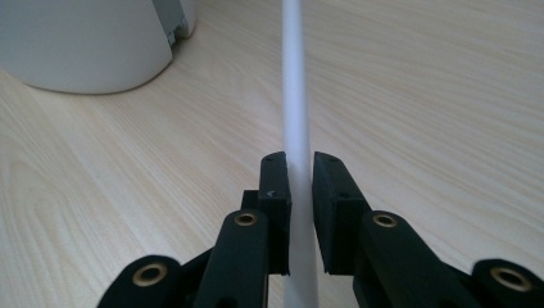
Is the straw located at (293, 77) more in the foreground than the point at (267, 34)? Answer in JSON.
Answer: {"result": true}
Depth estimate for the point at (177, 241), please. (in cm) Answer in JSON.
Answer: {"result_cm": 17.2}
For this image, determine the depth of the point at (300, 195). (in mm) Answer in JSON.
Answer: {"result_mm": 102}
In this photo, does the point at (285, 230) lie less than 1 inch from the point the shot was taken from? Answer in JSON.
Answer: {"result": false}
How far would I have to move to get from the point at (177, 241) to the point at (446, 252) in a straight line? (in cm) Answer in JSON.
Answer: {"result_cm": 15.8}
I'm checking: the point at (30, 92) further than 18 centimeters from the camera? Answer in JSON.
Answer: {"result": true}
